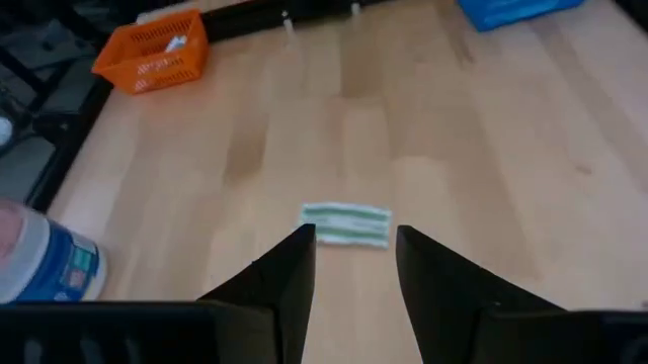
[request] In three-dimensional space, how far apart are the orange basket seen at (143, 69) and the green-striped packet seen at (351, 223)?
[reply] Estimated: 15.7 inches.
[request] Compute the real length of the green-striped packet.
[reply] Somewhere around 3.4 inches.
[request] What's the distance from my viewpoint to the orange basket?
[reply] 18.8 inches or so.
